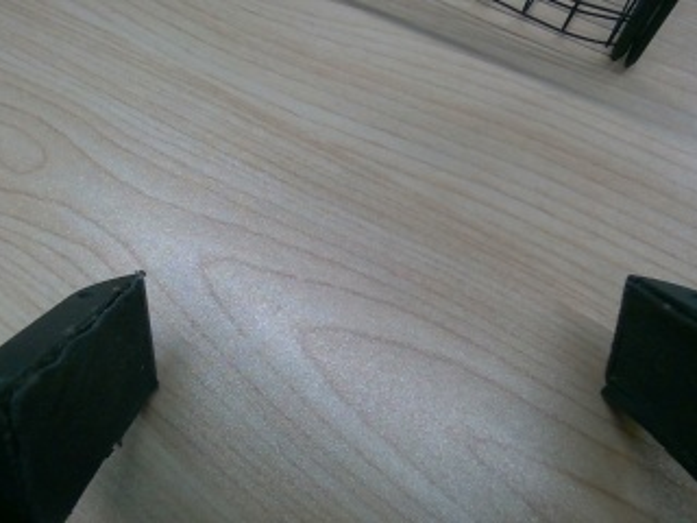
Prompt: Depth reading at the spot at (360, 201)? [cm]
Response: Around 11.6 cm.

Prompt: What's the as-the-crow-flies distance from the spot at (312, 188) to the spot at (177, 73)? [cm]
Response: Around 5.8 cm.

Prompt: In this image, is the basket over 35 cm away from the camera? (Y/N)
Response: N.

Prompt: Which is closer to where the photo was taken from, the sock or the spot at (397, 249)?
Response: No sock in this image.

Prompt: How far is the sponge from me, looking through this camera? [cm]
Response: No sponge in this image.

